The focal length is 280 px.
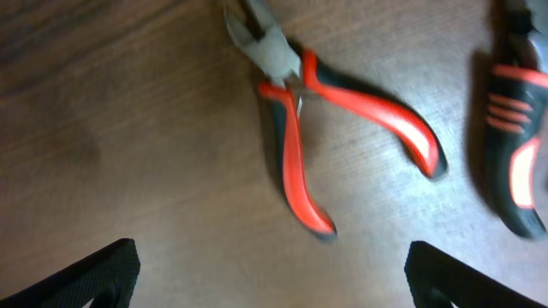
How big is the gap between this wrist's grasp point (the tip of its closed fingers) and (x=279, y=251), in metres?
0.061

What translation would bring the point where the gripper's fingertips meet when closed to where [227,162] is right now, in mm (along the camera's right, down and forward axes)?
(-20, -31, 31)

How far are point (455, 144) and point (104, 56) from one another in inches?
6.02

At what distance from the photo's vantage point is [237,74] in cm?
10.8

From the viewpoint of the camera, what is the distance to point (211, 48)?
0.340 ft

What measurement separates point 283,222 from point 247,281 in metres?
0.049

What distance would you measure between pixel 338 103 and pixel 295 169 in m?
0.032

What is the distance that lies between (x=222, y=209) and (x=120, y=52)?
81 mm

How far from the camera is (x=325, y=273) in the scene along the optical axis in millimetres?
162

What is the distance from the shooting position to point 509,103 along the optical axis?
0.346 feet

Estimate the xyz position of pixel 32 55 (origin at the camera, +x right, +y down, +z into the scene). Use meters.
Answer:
(-0.089, -0.036, 0.102)

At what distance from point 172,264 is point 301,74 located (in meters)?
0.124

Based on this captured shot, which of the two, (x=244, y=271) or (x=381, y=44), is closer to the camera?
(x=381, y=44)

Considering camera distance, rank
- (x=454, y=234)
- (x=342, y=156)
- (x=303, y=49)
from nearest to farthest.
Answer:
(x=303, y=49), (x=342, y=156), (x=454, y=234)

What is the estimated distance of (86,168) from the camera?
12.4 cm

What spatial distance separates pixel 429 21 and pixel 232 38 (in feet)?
0.243

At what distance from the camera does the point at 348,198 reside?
139 millimetres

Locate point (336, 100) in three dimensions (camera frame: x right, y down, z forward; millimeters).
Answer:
(25, -20, 106)

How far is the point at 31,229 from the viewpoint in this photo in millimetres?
138

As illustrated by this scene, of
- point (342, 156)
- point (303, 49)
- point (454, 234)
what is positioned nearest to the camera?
point (303, 49)

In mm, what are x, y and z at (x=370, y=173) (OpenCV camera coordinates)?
(47, 10, 132)

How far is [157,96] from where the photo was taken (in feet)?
0.364

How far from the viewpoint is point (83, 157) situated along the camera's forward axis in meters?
0.122

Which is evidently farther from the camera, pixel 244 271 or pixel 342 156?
pixel 244 271

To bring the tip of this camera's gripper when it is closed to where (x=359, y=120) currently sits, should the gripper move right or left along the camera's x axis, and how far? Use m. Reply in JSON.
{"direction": "right", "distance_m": 0.038}

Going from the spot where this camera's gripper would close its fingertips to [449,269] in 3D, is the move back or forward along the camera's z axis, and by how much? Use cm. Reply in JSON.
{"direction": "back", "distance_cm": 2.2}

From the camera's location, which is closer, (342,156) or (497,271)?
(342,156)
